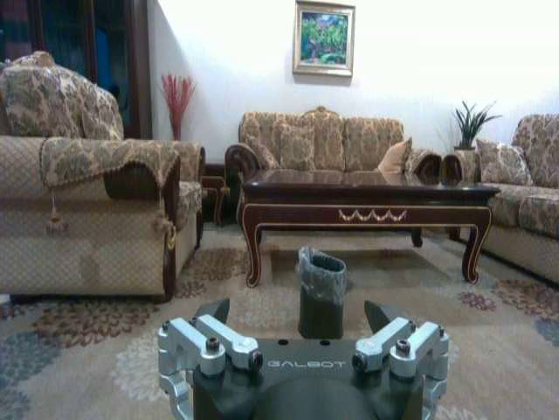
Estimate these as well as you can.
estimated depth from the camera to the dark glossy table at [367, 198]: 1.78 m
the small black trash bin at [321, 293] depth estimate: 1.27 m
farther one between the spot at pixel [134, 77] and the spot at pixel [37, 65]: The spot at pixel [134, 77]
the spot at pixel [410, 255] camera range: 2.39 m
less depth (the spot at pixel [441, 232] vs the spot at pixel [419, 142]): The spot at pixel [441, 232]
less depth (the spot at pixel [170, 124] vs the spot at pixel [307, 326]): The spot at pixel [307, 326]
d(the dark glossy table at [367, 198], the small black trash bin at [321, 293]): 0.71 m
